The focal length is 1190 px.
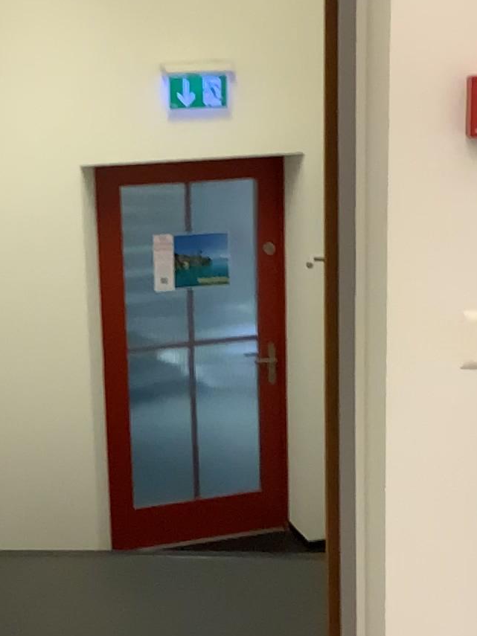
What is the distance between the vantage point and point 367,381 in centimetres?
223

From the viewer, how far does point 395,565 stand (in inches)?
76.6

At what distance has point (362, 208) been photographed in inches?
86.3

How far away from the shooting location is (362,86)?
2129 millimetres

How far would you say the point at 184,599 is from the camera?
3.53 m

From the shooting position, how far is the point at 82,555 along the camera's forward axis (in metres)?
4.08
